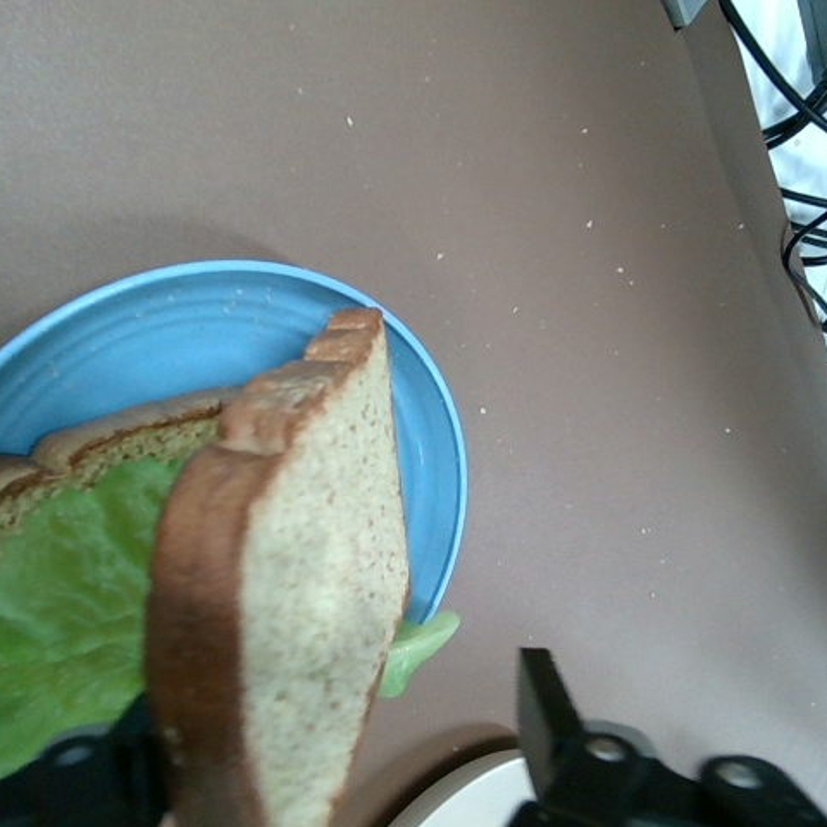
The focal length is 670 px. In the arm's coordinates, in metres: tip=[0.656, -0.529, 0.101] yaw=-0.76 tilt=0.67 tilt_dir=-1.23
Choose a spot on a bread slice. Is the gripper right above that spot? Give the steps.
Bread slice: at (281, 569)
Going straight down, the gripper lands at: (361, 673)
Gap right in the image: about -0.028 m
Gap up in the image: about 0.054 m
Image right, in the arm's axes = (cos(yaw), sin(yaw)) = (cos(-0.76), sin(-0.76)) = (0.725, -0.689)
Image up, in the arm's axes = (-sin(yaw), cos(yaw)) = (0.689, 0.725)
Move = gap right * image right + gap up * image up = -0.028 * (0.725, -0.689) + 0.054 * (0.689, 0.725) = (0.017, 0.058) m
Goal = tip + move = (0.656, -0.529) + (0.017, 0.058) = (0.673, -0.471) m
Length of the move = sqrt(0.017^2 + 0.058^2) = 0.060 m
Lined up (within 0.02 m)? 0.060 >= 0.02, so no
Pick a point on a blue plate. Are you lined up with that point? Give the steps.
Blue plate: at (159, 335)
Going straight down, the gripper lands at: (361, 673)
Gap right in the image: about -0.012 m
Gap up in the image: about 0.069 m
Image right, in the arm's axes = (cos(yaw), sin(yaw)) = (cos(-0.76), sin(-0.76)) = (0.725, -0.689)
Image up, in the arm's axes = (-sin(yaw), cos(yaw)) = (0.689, 0.725)
Move = gap right * image right + gap up * image up = -0.012 * (0.725, -0.689) + 0.069 * (0.689, 0.725) = (0.039, 0.058) m
Goal = tip + move = (0.656, -0.529) + (0.039, 0.058) = (0.695, -0.471) m
Length of the move = sqrt(0.039^2 + 0.058^2) = 0.070 m
Lined up (within 0.02 m)? 0.070 >= 0.02, so no
